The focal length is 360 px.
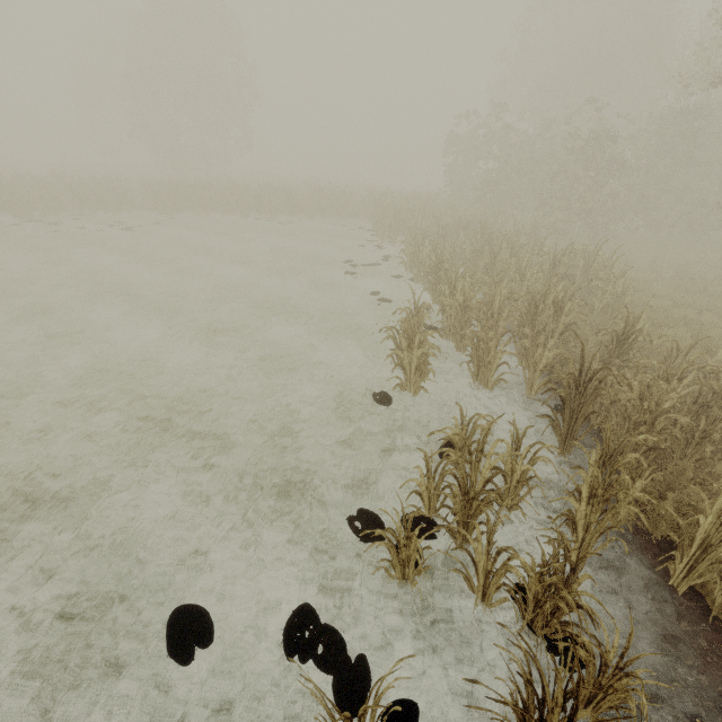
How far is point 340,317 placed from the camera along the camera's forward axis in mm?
10875

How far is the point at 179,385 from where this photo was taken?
7727 mm

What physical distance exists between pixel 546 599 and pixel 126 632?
428 cm

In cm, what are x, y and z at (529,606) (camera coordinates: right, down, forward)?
(160, 233, 343)

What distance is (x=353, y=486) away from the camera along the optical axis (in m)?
5.54

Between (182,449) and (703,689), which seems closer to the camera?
(703,689)

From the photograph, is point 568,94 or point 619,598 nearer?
point 619,598

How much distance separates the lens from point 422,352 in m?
6.67

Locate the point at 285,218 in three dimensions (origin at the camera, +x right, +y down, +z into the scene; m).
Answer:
(-4.70, -8.94, 22.62)

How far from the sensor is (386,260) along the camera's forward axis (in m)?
15.0

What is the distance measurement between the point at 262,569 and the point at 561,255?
1038 cm

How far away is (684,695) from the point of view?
3.25 meters

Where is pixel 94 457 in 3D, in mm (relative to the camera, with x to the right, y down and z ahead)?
(-4380, 1583, 5926)

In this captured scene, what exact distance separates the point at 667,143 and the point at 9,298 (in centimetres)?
2672

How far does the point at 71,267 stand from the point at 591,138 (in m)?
21.6

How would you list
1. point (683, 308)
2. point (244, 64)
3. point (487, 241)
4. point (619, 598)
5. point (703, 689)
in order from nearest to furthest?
point (703, 689) → point (619, 598) → point (683, 308) → point (487, 241) → point (244, 64)

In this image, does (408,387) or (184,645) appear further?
(408,387)

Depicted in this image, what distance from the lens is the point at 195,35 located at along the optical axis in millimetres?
28172

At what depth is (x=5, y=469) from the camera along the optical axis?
5.62m

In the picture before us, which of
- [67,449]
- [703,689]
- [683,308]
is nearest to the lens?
[703,689]

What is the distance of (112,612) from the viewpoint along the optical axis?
4.02 meters

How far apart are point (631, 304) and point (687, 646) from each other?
859 cm
